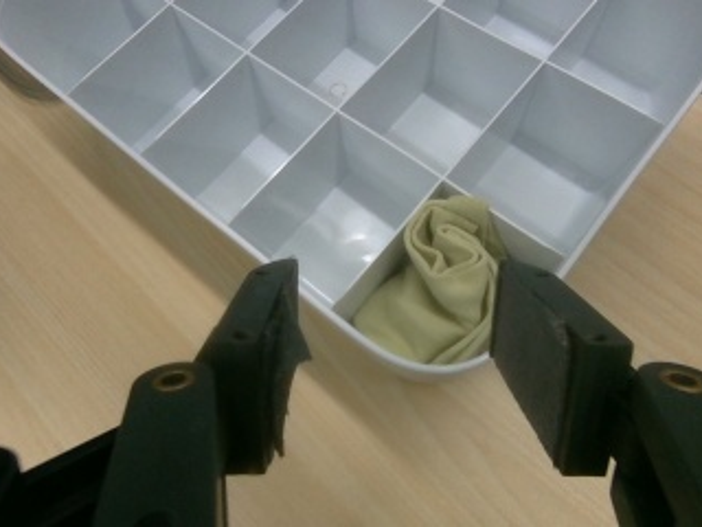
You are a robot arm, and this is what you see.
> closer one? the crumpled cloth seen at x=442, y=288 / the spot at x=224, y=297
the crumpled cloth seen at x=442, y=288
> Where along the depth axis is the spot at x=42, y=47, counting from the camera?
25.9 centimeters
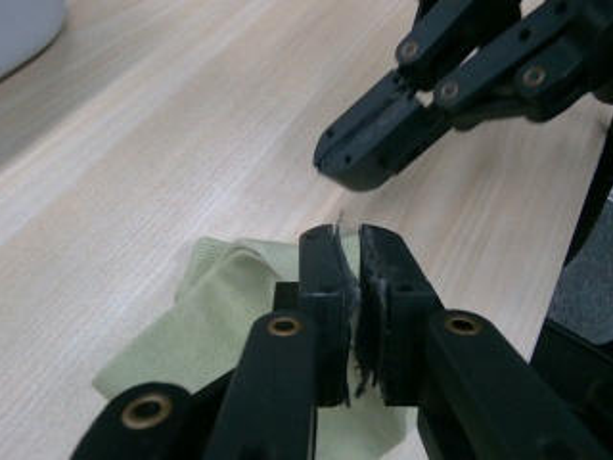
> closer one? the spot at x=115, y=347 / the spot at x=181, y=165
the spot at x=115, y=347
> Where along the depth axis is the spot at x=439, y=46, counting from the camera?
12.9 centimeters
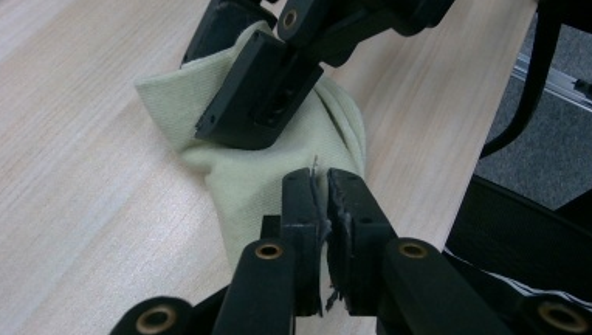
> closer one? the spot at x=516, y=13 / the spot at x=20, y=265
the spot at x=20, y=265
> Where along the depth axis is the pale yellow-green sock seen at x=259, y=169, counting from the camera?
10.1 centimeters
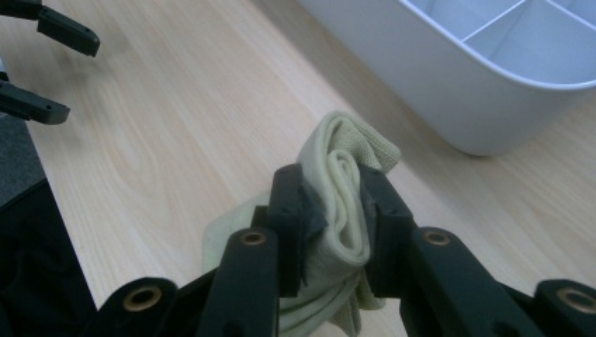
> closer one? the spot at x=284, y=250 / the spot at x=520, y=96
the spot at x=284, y=250
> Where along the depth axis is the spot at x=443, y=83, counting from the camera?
17.4 centimeters
